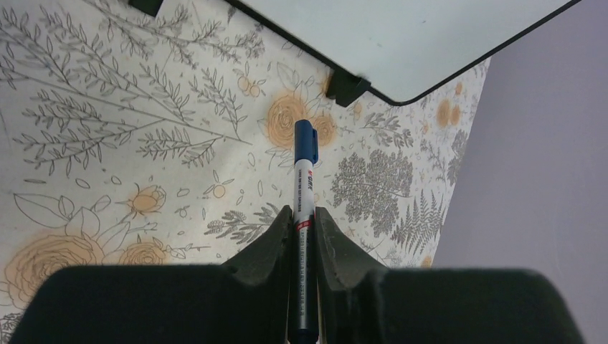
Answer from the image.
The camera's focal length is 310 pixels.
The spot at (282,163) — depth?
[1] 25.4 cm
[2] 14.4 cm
[1]
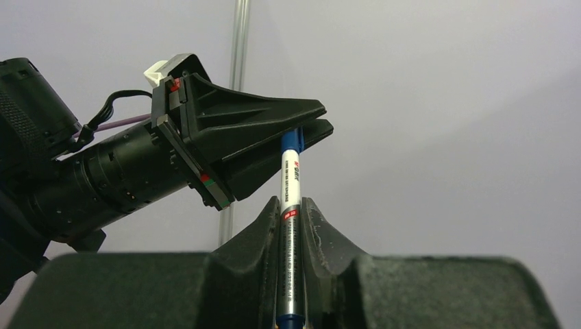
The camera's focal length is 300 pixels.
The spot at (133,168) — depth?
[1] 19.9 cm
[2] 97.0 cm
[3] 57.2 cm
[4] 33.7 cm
[1]
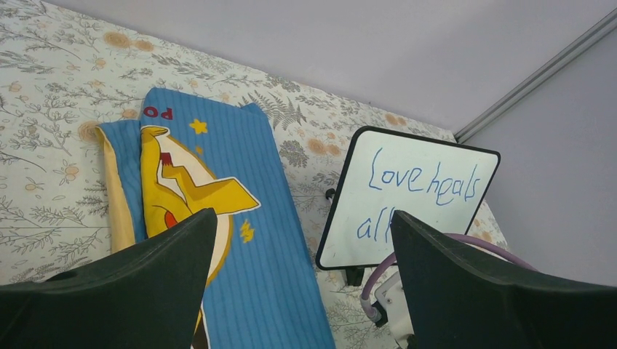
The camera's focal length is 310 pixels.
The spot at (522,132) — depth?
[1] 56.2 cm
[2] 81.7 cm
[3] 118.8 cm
[2]
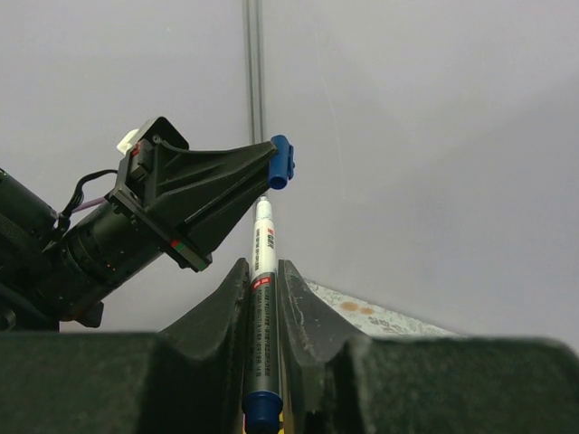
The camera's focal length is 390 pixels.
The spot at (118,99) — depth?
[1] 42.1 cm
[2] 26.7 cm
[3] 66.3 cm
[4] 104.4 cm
[3]
